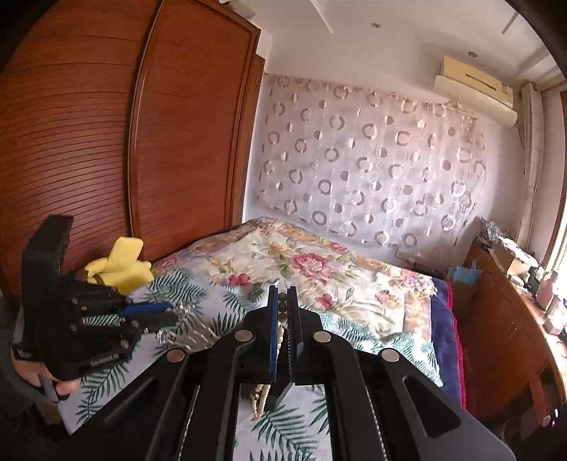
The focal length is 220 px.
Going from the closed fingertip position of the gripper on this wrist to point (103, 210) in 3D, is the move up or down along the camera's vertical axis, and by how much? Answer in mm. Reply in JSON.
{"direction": "up", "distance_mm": 159}

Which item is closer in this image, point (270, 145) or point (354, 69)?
point (354, 69)

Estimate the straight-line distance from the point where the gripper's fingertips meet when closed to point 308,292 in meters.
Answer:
0.884

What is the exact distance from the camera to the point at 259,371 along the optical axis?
6.7cm

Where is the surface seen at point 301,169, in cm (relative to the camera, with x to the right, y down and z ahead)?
(18.5, -70.1, 211.8)

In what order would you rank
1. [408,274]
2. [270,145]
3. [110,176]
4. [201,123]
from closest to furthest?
[110,176], [201,123], [408,274], [270,145]

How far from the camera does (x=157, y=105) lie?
705 mm

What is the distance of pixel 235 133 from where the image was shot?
1239mm

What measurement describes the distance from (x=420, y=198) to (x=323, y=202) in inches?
37.94

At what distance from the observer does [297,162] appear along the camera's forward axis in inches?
82.99

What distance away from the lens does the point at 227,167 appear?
4.315ft

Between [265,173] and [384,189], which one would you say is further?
[265,173]

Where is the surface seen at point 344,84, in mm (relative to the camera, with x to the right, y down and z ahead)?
(590, -1469, 1637)

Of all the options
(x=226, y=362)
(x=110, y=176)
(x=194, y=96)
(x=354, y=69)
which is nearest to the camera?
(x=226, y=362)

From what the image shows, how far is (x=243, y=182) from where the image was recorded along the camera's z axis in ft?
7.625

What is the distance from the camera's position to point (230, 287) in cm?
89.4

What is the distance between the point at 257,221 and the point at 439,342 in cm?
135.9

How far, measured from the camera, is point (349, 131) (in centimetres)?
178.4

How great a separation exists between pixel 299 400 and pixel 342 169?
6.465 ft

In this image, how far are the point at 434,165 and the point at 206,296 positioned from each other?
2.011 metres

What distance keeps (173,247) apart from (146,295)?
2.435 ft

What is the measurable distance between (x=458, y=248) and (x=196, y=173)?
226.3 cm

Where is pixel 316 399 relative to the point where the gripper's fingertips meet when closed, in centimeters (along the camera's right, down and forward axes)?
(5.3, 22.2, 15.0)

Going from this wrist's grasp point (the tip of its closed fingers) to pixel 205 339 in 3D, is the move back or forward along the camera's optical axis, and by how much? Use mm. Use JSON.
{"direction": "forward", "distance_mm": 230}

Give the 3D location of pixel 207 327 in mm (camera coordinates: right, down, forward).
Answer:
(-148, 174, 389)

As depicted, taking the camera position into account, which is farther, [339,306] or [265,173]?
[265,173]

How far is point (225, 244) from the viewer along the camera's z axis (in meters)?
1.179
